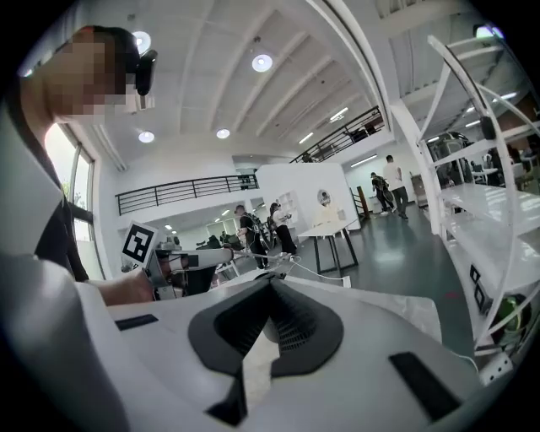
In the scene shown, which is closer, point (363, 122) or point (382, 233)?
point (382, 233)

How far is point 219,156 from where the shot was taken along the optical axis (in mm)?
5438

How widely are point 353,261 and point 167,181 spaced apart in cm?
618.8

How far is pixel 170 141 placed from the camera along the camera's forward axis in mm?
4215

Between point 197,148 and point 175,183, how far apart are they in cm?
196.3

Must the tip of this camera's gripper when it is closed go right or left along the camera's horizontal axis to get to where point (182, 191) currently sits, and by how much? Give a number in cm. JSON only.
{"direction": "left", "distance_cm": 347.0}

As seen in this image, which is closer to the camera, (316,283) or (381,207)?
(316,283)

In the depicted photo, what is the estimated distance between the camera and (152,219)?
3441mm

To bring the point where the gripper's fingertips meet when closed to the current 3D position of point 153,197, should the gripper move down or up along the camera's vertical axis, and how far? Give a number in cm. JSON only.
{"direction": "up", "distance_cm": 79.4}

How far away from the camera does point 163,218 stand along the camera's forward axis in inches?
148.06

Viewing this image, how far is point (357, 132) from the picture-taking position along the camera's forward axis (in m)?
3.683

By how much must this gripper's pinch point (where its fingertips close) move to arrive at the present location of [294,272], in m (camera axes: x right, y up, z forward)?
(0.431, -0.991, 2.189)

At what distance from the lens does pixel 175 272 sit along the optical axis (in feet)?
0.566

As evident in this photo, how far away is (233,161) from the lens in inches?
246.48

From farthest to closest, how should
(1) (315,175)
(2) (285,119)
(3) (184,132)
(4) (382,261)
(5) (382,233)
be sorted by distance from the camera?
(2) (285,119) → (3) (184,132) → (1) (315,175) → (5) (382,233) → (4) (382,261)

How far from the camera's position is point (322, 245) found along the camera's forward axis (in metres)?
3.278

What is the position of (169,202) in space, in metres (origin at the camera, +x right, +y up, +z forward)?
(-3.849, 0.567, 4.029)

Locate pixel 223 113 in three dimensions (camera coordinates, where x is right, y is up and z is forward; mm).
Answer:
(-2181, 4669, 4610)

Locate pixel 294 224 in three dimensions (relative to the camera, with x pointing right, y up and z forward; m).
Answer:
(0.831, -0.277, 4.518)

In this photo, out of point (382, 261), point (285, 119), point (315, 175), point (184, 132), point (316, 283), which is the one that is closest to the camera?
point (316, 283)

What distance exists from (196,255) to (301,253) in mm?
3259

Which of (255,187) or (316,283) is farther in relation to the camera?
(255,187)

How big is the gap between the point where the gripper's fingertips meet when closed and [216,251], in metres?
0.124

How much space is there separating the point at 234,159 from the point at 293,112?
3.966 m

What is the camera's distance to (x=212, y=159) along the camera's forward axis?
5.215 m

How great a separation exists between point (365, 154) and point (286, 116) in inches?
175.77

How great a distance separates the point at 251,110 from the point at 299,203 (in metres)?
4.943
